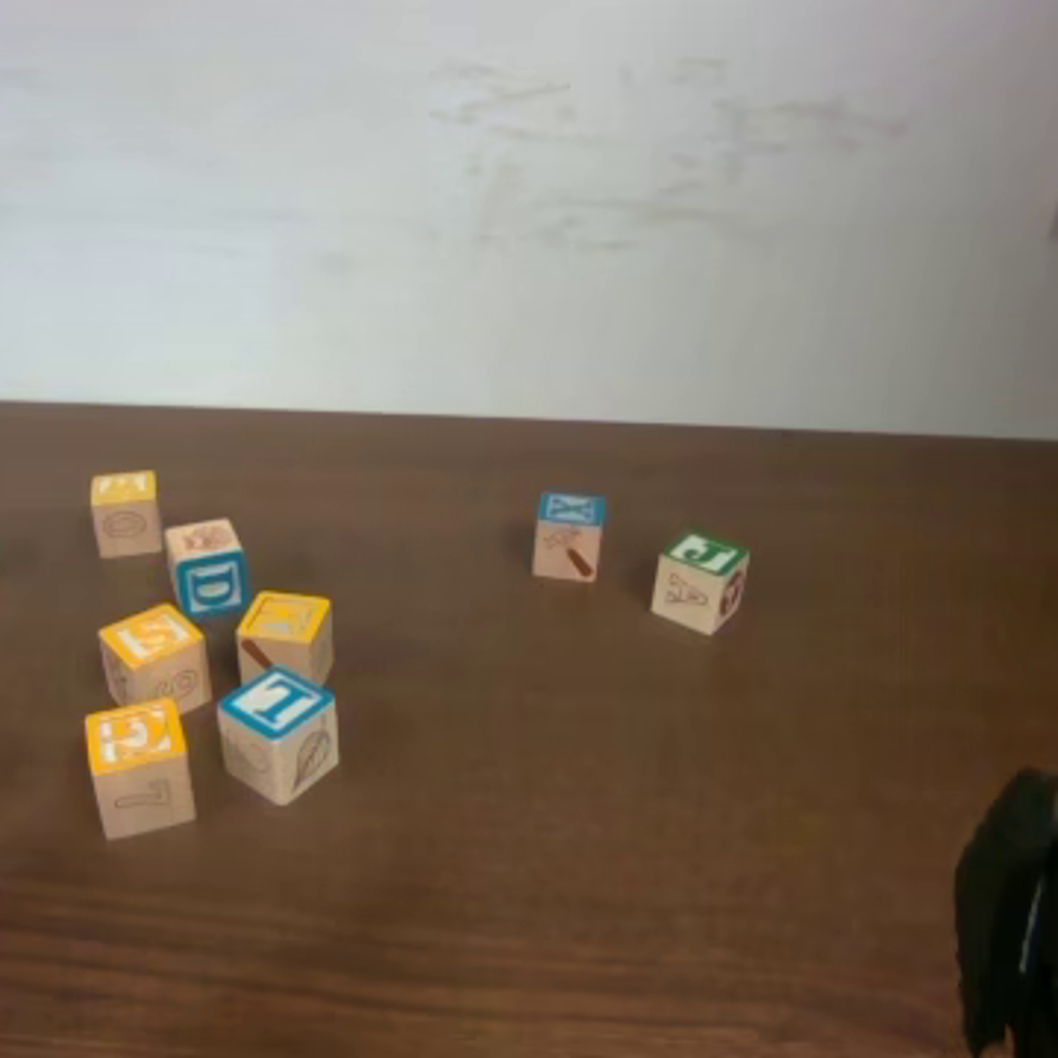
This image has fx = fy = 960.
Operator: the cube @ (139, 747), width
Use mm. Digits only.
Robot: 30
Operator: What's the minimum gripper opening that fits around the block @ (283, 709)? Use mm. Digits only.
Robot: 44
